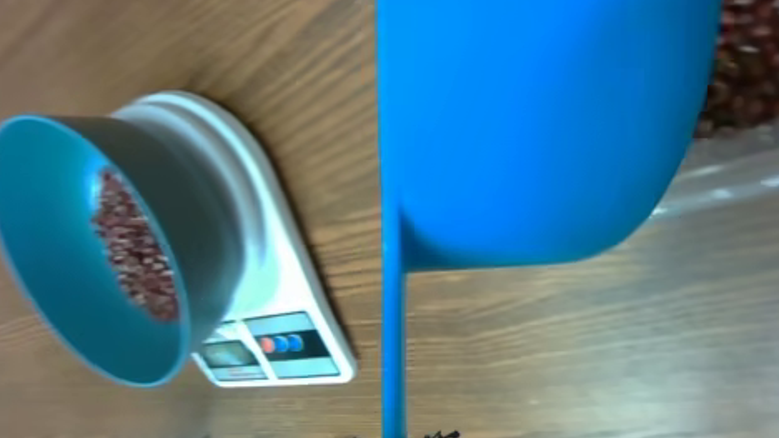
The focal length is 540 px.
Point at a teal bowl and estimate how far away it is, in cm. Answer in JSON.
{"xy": [50, 154], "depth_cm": 33.5}
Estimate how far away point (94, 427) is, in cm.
63.5
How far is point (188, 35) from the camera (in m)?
0.343
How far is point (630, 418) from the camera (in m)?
0.303
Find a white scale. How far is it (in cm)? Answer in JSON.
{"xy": [275, 345], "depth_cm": 39.3}
